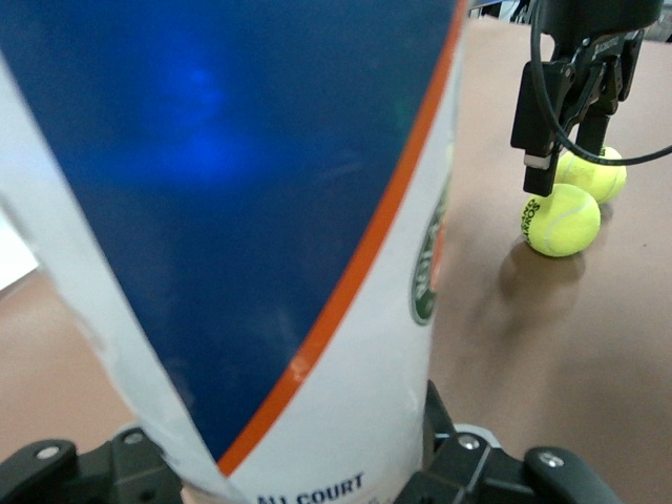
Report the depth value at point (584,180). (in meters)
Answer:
around 0.419m
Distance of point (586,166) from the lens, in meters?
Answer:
around 0.416m
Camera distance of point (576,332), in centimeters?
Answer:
around 33.4cm
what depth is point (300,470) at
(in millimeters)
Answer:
around 85mm
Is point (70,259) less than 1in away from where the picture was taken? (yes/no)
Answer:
no
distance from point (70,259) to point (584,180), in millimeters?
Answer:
around 470mm
